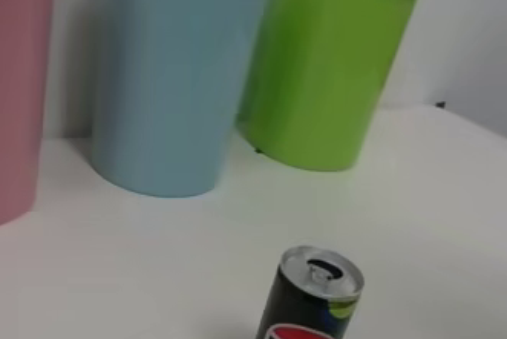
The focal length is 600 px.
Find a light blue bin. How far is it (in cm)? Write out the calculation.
Pixel: (175, 55)
Opposite edges: (100, 59), (242, 83)
Apparent span = √((242 − 100)² + (83 − 59)²) = 144 px
True span ≈ 14.3 cm
Distance = focal length × true span ÷ apparent span = 600 × 14.3 ÷ 144 = 59.6 cm
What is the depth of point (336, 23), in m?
0.664
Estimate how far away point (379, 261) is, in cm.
59.5
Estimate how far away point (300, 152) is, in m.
0.745
